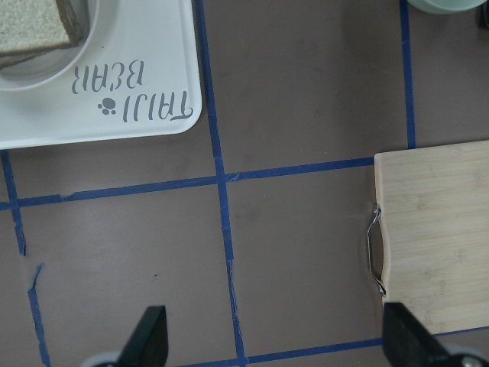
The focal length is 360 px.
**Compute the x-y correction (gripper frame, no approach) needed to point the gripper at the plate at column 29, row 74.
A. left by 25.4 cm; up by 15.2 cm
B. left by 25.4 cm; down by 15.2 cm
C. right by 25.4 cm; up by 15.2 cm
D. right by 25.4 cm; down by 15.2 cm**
A

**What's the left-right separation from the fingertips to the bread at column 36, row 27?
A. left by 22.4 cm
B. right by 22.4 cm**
A

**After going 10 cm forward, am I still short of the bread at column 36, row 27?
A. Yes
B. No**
A

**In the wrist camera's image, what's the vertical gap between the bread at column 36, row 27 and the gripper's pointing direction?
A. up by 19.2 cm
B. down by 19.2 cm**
A

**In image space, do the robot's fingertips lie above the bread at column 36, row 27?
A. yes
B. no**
B

